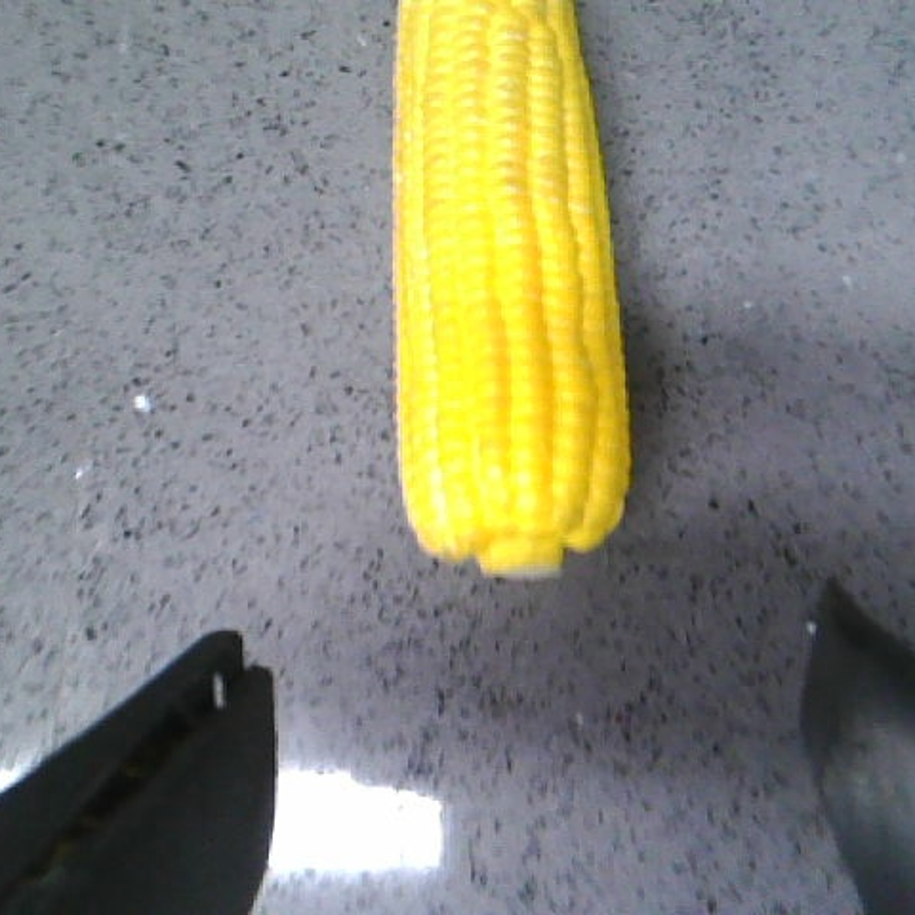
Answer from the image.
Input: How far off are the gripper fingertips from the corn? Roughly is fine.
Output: approximately 102 mm
